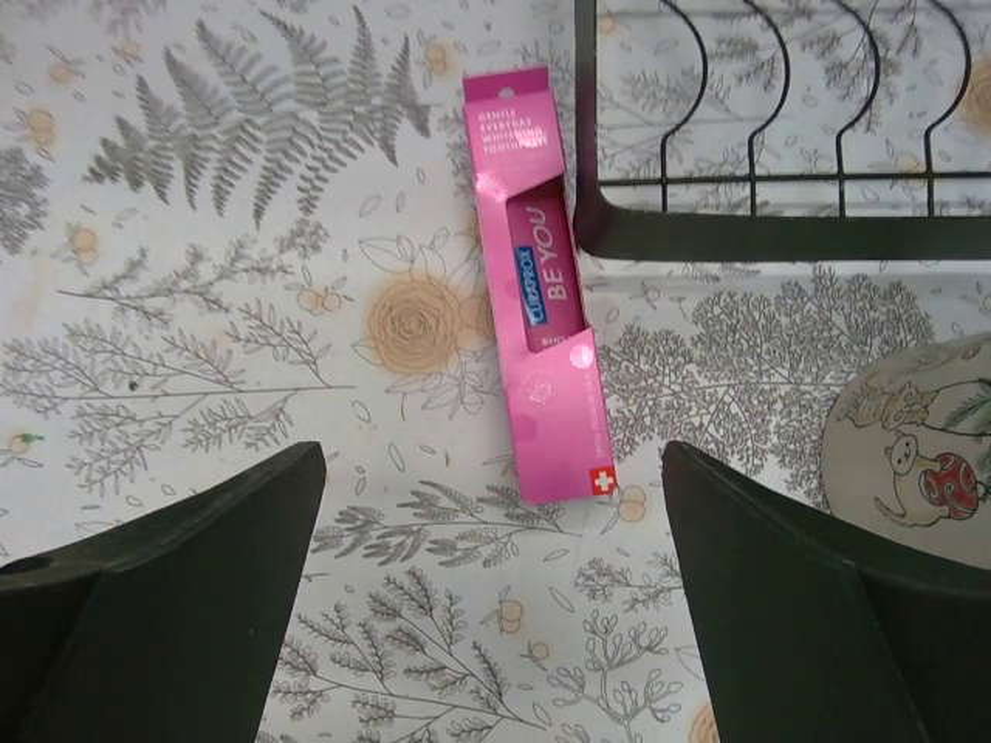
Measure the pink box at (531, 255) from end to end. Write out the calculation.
Real size ≈ 17.1 cm
Opposite edges: (502, 73), (570, 498)
Size in the image = √((570 − 502)² + (498 − 73)²) = 430 px
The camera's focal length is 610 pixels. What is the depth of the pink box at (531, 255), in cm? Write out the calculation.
Depth = focal length × real size / size in the image = 610 × 17.1 / 430 = 24.3 cm
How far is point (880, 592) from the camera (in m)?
0.07
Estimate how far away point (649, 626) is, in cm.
25.2
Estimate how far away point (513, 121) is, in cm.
23.6
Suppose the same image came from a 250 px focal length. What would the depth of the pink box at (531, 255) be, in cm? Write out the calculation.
Depth = focal length × real size / size in the image = 250 × 17.1 / 430 = 9.9 cm
